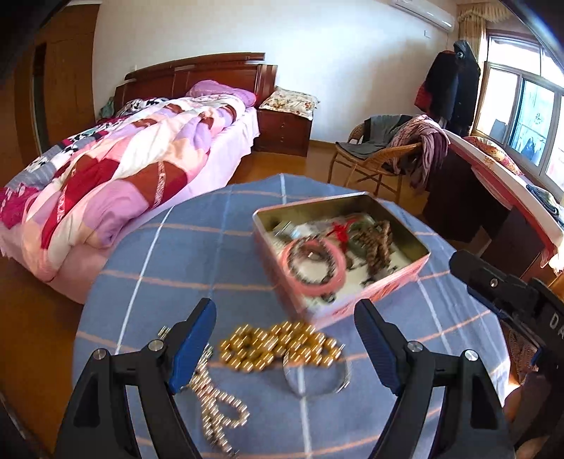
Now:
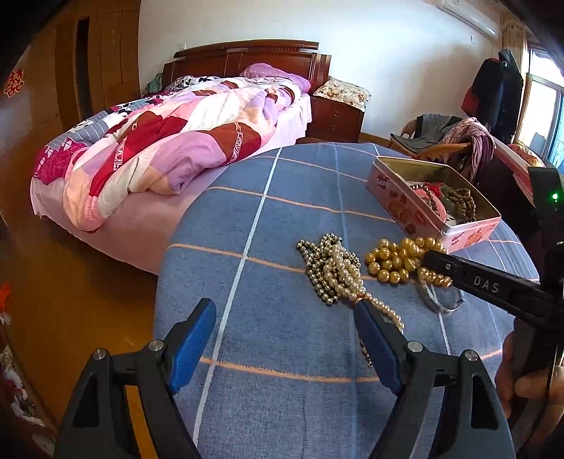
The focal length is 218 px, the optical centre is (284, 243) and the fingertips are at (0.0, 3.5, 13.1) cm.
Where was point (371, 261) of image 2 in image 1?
[222, 350]
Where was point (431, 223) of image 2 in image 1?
[295, 306]
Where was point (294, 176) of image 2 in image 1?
[173, 248]
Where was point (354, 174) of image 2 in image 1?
[243, 229]
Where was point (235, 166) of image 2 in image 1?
[125, 242]
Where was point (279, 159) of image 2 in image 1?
[163, 227]
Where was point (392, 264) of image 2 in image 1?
[246, 352]
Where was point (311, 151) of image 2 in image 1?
[202, 205]
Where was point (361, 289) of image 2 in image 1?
[202, 384]
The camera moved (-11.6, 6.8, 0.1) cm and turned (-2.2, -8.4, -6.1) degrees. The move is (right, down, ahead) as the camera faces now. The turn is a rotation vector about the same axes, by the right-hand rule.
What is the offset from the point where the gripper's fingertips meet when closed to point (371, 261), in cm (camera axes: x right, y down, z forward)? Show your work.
In image 1: (222, 350)
Lens distortion: too large to triangulate
Depth ~ 18.5 cm
Right of the camera ~ 7.8 cm
Down from the camera ~ 1.6 cm
From the fingertips = (right, down, depth) - fingertips = (7.8, 1.6, 18.5) - (0.0, 3.5, 13.1) = (7.8, -1.9, 5.4) cm
Would closing now pinch that exact spot? no
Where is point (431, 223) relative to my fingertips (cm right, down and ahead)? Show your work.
In image 1: (295, 306)
Lens distortion: too large to triangulate
Depth ~ 18.2 cm
Right of the camera ~ 14.9 cm
Down from the camera ~ -2.0 cm
From the fingertips = (right, down, depth) - fingertips = (14.9, -2.0, 18.2) - (0.0, 3.5, 13.1) = (14.9, -5.5, 5.1) cm
Would closing now pinch that exact spot? no
